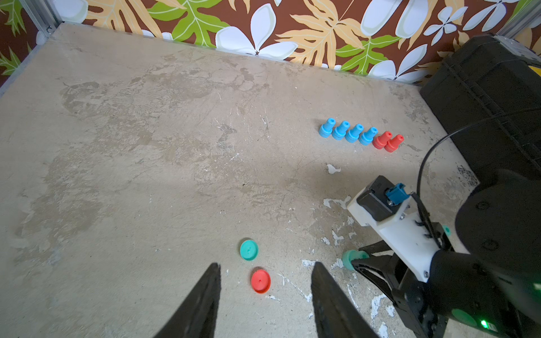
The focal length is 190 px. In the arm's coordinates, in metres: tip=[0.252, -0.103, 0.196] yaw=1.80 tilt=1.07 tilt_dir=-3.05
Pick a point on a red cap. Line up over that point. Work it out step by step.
Red cap: at (261, 280)
Where the gripper would land: (233, 290)
Offset right in the picture ≈ 0.036 m
Offset up in the picture ≈ 0.011 m
Picture right, in the arm's axes = (cos(yaw), sin(yaw)) = (cos(1.80), sin(1.80)) = (-0.227, 0.974)
Picture up, in the arm's axes = (-sin(yaw), cos(yaw)) = (-0.974, -0.227)
Move = offset right · picture right + offset up · picture up = 0.036 · (-0.227, 0.974) + 0.011 · (-0.974, -0.227) = (-0.019, 0.033) m
Target = tip + move = (0.252, -0.103) + (-0.019, 0.033) = (0.233, -0.070) m
Length of the move = √((-0.019)² + 0.033²) = 0.038 m
Lined up to begin with (within 0.02 m)? 0.038 ≥ 0.02, so no
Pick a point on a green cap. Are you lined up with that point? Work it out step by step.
Green cap: at (248, 249)
Where the gripper would land: (233, 290)
Offset right in the picture ≈ 0.017 m
Offset up in the picture ≈ 0.046 m
Picture right, in the arm's axes = (cos(yaw), sin(yaw)) = (cos(1.80), sin(1.80)) = (-0.227, 0.974)
Picture up, in the arm's axes = (-sin(yaw), cos(yaw)) = (-0.974, -0.227)
Move = offset right · picture right + offset up · picture up = 0.017 · (-0.227, 0.974) + 0.046 · (-0.974, -0.227) = (-0.049, 0.006) m
Target = tip + move = (0.252, -0.103) + (-0.049, 0.006) = (0.203, -0.097) m
Length of the move = √((-0.049)² + 0.006²) = 0.049 m
Lined up (within 0.02 m)? 0.049 ≥ 0.02, so no
